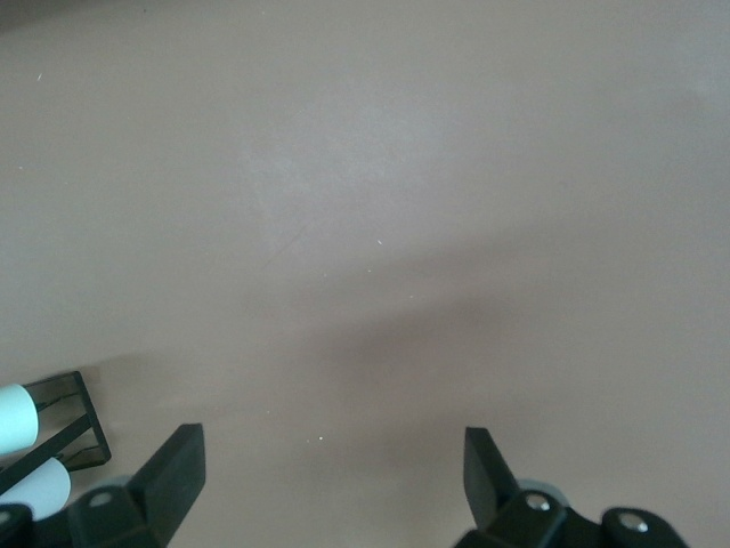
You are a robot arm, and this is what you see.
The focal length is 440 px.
Query: In this photo, does the point at (135, 106) lie less than 40 in from the point the shot was taken from?
Result: yes
Query: How far from the camera would you say the point at (536, 367) is? Reply in plain English.
Result: About 22.6 in.
Query: At what distance from the camera does the point at (520, 441) appear? Reply in plain English.
Result: Close to 23.2 in.
Query: distance from camera to the point at (468, 524)? Reply in plain English.
Result: Looks like 24.0 in.
Query: Looking at this photo, what's the depth of the point at (317, 297)? Reply in plain English.
Result: 22.1 in from the camera.
Query: What's the depth of the point at (115, 297) in this frame? Reply in plain English.
Result: 22.1 in.
